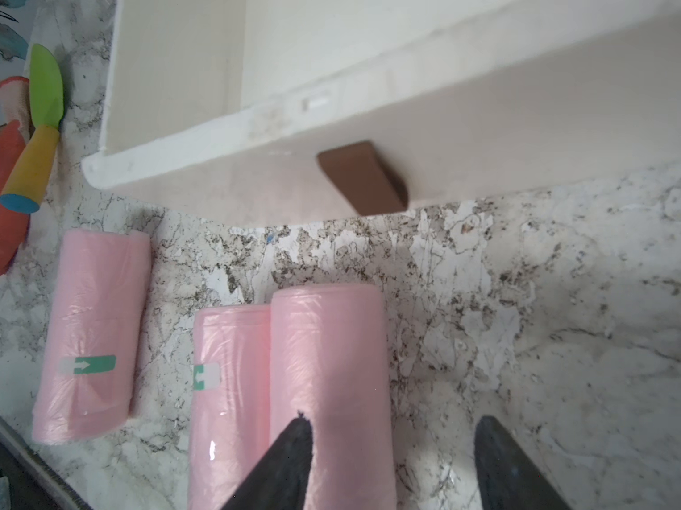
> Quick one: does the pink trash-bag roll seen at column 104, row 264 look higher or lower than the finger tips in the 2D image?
higher
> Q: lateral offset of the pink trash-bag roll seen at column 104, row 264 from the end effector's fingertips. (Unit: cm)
19.2 to the left
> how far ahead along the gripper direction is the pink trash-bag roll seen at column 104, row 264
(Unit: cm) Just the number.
11.8
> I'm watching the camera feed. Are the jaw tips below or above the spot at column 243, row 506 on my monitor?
above
